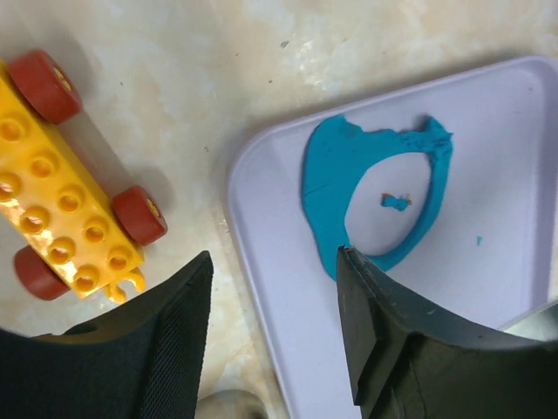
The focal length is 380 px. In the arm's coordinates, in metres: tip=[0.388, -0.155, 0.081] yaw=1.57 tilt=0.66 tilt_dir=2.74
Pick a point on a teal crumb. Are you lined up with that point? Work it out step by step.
Teal crumb: pixel (395, 202)
Where the gripper would land if lowered vertically: (247, 215)
Error right in the image ~ 0.092 m
Error up in the image ~ 0.001 m
Image right, in the arm's axes = (cos(yaw), sin(yaw)) = (cos(1.57), sin(1.57)) = (0.001, 1.000)
Image up, in the arm's axes = (-sin(yaw), cos(yaw)) = (-1.000, 0.001)
Move = error right * image right + error up * image up = 0.092 * (0.001, 1.000) + 0.001 * (-1.000, 0.001) = (-0.001, 0.092) m
Target = tip + move = (0.388, -0.155) + (-0.001, 0.092) = (0.387, -0.063) m
Length of the move = sqrt((-0.001)**2 + 0.092**2) = 0.092 m
Lined up (within 0.02 m)? 0.092 >= 0.02, so no
